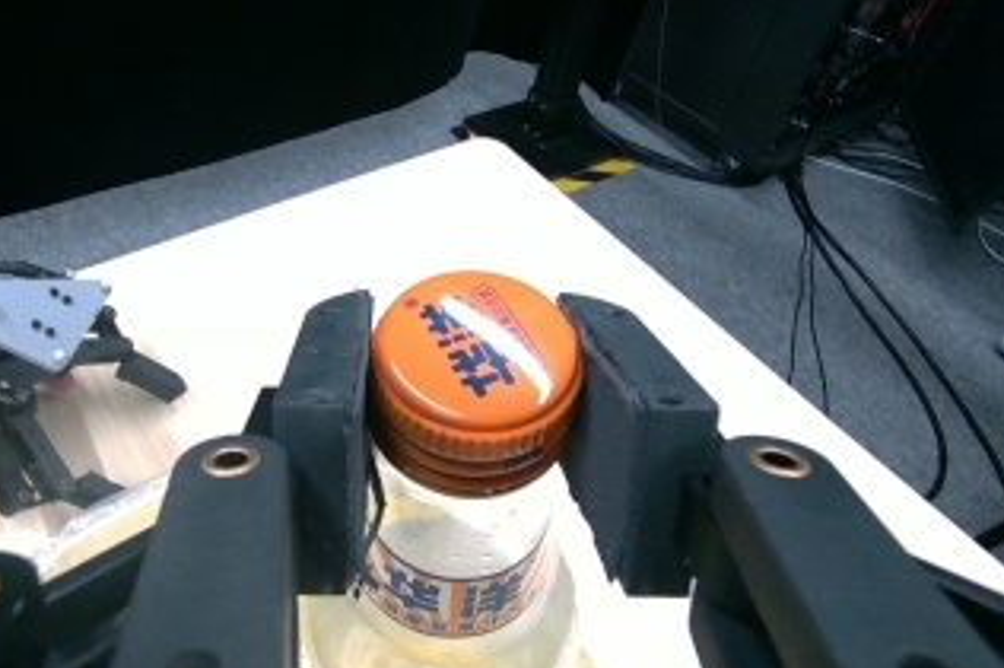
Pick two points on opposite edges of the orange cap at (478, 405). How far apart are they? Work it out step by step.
Real span ~ 3.0 cm
Endpoints: (478, 271), (478, 494)
Span in the image = 494 - 271 = 223 px
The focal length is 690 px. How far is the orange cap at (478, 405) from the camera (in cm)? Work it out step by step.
Depth = focal length * real span / span in the image = 690 * 3.0 / 223 = 9.3 cm
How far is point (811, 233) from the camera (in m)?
1.594
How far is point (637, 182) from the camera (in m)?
1.680
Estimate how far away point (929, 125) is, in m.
1.694
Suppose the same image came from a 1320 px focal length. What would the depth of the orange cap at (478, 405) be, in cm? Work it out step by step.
Depth = focal length * real span / span in the image = 1320 * 3.0 / 223 = 17.8 cm
